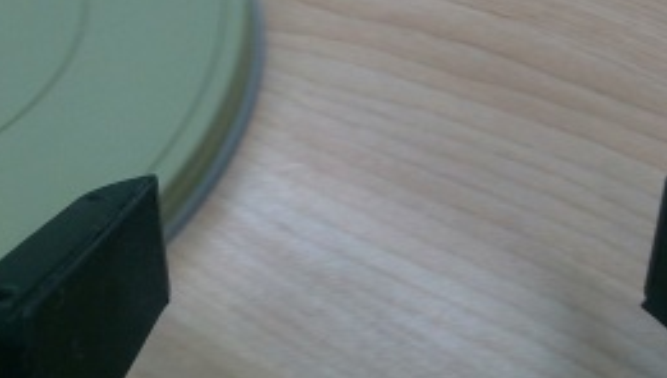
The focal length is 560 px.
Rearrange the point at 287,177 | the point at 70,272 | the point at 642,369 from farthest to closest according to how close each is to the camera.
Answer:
the point at 287,177
the point at 642,369
the point at 70,272

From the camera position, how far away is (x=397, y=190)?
129 millimetres

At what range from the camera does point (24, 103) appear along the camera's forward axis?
13.4cm

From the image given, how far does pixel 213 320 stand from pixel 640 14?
0.136 metres

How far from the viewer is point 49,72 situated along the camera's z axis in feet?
0.453

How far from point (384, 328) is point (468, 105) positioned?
0.059m

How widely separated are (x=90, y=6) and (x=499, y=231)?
0.119 m

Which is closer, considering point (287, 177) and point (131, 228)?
point (131, 228)

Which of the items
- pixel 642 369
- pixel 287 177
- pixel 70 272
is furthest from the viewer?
pixel 287 177

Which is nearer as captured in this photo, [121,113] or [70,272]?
[70,272]

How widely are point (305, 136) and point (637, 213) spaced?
0.079 meters

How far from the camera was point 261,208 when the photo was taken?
129 millimetres

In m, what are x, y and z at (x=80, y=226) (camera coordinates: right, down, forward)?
(-0.033, 0.005, 0.074)

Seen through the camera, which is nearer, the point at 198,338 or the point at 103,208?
the point at 103,208

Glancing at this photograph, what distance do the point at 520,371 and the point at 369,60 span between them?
0.274 ft

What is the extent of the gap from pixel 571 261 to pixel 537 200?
15mm

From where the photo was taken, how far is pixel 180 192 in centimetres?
12.6

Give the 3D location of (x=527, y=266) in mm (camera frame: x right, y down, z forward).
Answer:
(42, 17, 119)

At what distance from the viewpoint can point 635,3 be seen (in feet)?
0.488

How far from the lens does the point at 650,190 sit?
12.5 cm

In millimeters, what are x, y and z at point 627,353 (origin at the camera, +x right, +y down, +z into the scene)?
(59, 33, 110)

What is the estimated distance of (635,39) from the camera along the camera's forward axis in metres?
0.143

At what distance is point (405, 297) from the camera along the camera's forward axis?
0.389ft
